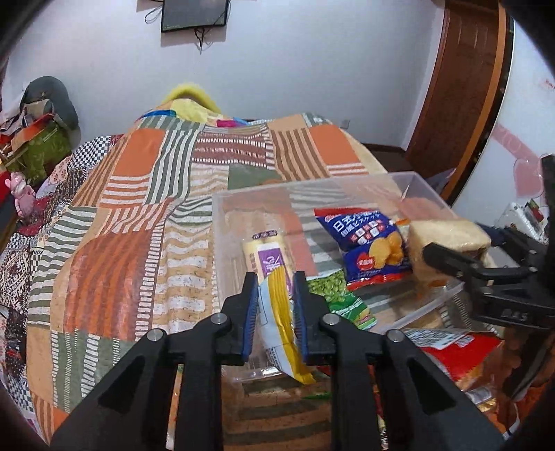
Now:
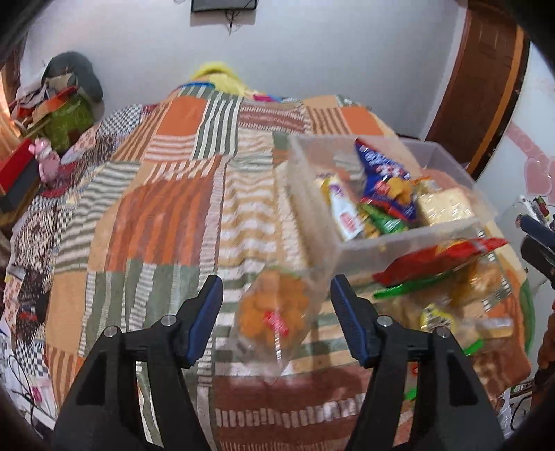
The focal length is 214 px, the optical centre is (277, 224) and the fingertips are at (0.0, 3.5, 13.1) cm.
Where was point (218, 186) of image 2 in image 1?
[155, 245]
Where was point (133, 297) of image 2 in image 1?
[82, 367]
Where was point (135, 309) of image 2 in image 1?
[85, 379]
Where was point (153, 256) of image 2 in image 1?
[96, 326]
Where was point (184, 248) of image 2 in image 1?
[121, 321]
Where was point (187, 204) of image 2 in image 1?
[125, 267]
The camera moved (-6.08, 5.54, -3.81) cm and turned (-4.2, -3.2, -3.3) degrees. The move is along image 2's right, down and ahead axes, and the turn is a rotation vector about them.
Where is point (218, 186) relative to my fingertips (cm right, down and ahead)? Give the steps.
In image 1: (155, 245)
Lens distortion: too large to triangulate
Estimated depth ≈ 28.9 cm
Right of the camera ≈ -8.4 cm
Down from the camera ≈ -5.5 cm
Offset = (right, down, depth) - fingertips = (-8.4, -5.5, 28.9) - (0.0, 3.5, 13.1) = (-8.4, -9.0, 15.8) cm
Between the fingers? no
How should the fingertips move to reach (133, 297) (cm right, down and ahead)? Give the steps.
In image 1: (82, 367)
Lens distortion: too large to triangulate
Estimated depth ≈ 16.8 cm
Right of the camera ≈ -14.3 cm
Down from the camera ≈ 7.2 cm
Offset = (right, down, depth) - fingertips = (-14.3, 7.2, 16.8) - (0.0, 3.5, 13.1) = (-14.3, 3.7, 3.7) cm
Between the fingers? no
